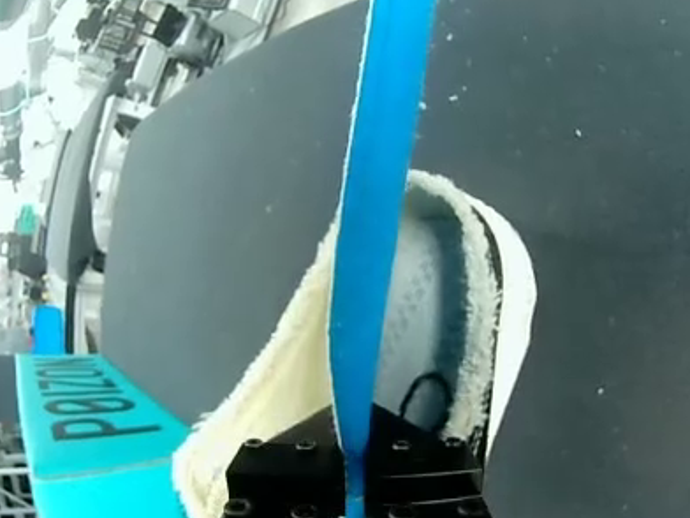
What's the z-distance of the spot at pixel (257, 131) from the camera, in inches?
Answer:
10.7 inches
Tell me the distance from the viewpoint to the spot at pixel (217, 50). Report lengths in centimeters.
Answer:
182.2 centimeters
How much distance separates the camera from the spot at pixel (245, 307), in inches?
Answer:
9.9 inches
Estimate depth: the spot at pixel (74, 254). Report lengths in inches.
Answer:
36.6 inches
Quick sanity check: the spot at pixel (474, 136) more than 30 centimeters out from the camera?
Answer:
nope
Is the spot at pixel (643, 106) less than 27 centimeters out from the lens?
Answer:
yep
